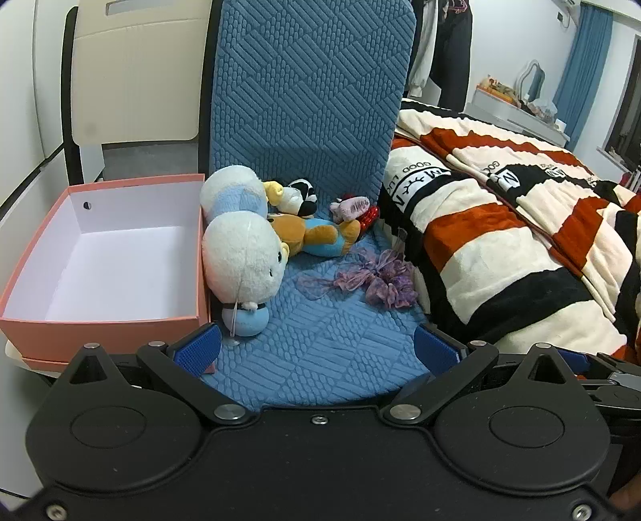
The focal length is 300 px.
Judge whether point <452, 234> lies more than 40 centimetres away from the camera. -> Yes
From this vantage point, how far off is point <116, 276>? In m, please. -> Point <116, 276> sits about 0.476 metres away.
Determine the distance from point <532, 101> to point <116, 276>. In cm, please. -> Straight line: 325.5 centimetres.
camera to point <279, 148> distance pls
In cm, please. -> It's 56.3 centimetres away.
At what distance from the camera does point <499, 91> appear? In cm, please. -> About 192.8 centimetres from the camera.
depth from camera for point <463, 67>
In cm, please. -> Approximately 145.6 centimetres.
